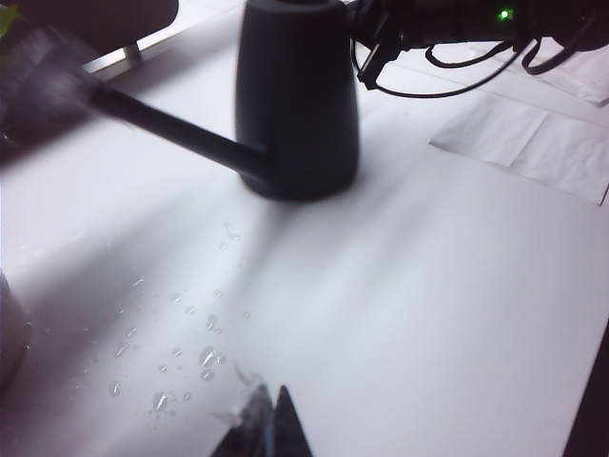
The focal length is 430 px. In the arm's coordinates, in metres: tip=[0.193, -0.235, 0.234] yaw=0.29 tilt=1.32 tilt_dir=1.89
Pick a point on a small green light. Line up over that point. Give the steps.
Small green light: pixel (503, 14)
Where the gripper would land: below the picture
Offset right in the picture ≈ 0.154 m
Offset up in the picture ≈ 0.330 m
Picture right, in the arm's axes = (cos(yaw), sin(yaw)) = (cos(0.29), sin(0.29)) = (0.958, 0.286)
Picture up, in the arm's axes = (-sin(yaw), cos(yaw)) = (-0.286, 0.958)
Move = offset right × picture right + offset up × picture up = 0.154 × (0.958, 0.286) + 0.330 × (-0.286, 0.958) = (0.053, 0.360) m
Target = tip + move = (0.193, -0.235) + (0.053, 0.360) = (0.246, 0.125) m
Distance to move = √(0.053² + 0.360²) = 0.364 m
Lined up before the move (within 0.02 m)? 0.364 ≥ 0.02, so no
